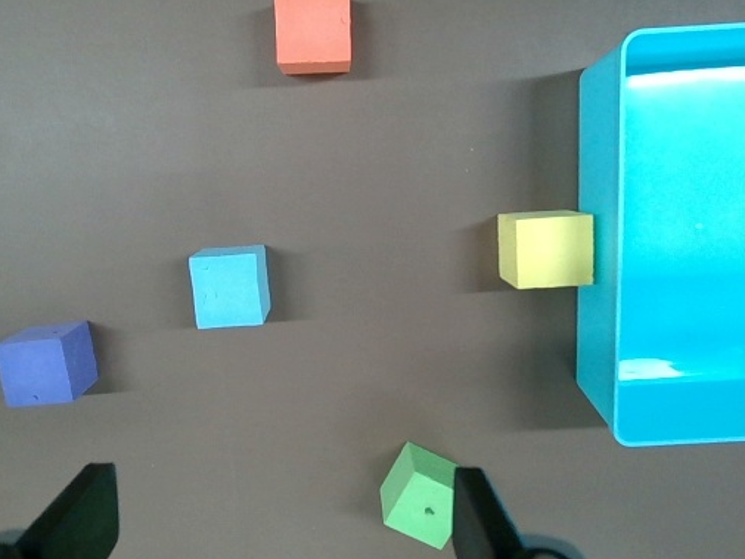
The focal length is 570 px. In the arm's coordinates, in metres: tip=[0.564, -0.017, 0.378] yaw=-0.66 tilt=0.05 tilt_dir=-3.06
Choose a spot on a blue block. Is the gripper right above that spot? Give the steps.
Blue block: pixel (47, 366)
Spot straight below the gripper: (327, 274)
Gap right in the picture ≈ -0.248 m
Gap up in the picture ≈ -0.071 m
Picture right, in the arm's axes = (cos(yaw), sin(yaw)) = (cos(-0.66), sin(-0.66)) = (0.790, -0.613)
Picture up, in the arm's axes = (-sin(yaw), cos(yaw)) = (0.613, 0.790)
Move = gap right × picture right + gap up × picture up = -0.248 × (0.790, -0.613) + (-0.071) × (0.613, 0.790) = (-0.239, 0.096) m
New position = tip + move = (0.564, -0.017) + (-0.239, 0.096) = (0.325, 0.079) m
Distance to move = √((-0.239)² + 0.096²) = 0.258 m
Lined up (within 0.02 m)? 0.258 ≥ 0.02, so no
